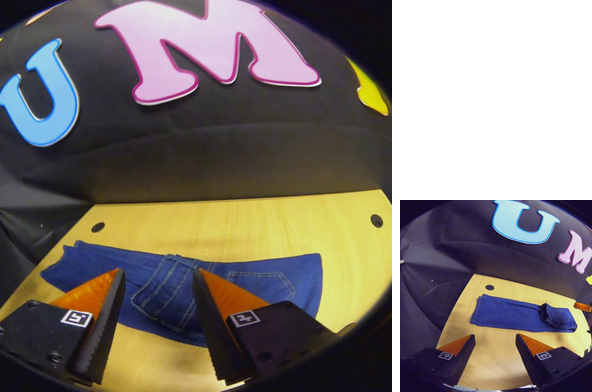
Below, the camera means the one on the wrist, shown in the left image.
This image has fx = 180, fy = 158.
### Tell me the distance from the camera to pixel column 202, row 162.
approx. 0.379 m

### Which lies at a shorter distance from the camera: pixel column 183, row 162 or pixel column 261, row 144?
pixel column 261, row 144

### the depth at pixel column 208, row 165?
approx. 0.386 m

